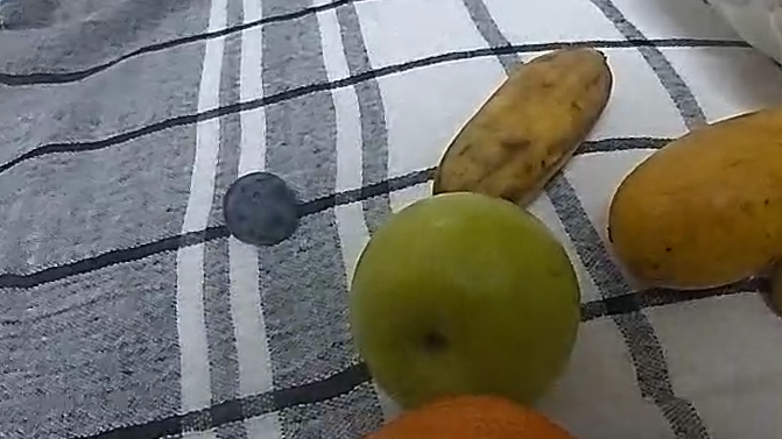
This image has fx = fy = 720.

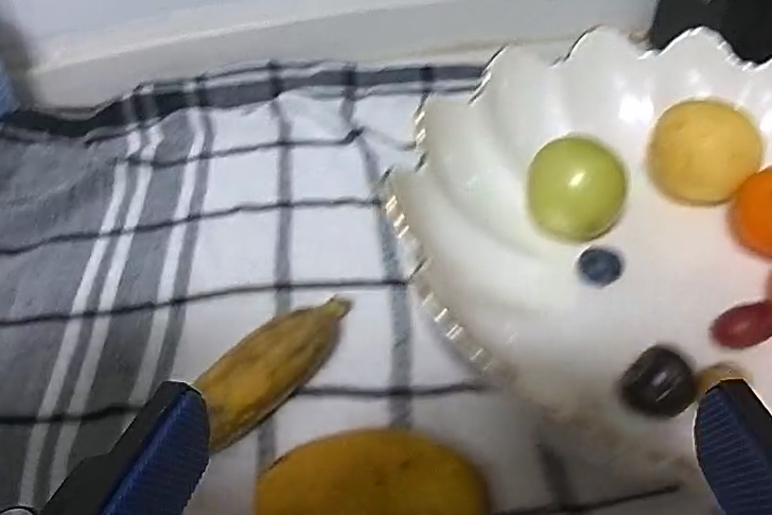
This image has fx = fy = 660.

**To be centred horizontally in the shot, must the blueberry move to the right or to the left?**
left

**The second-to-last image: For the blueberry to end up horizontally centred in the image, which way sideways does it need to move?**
right

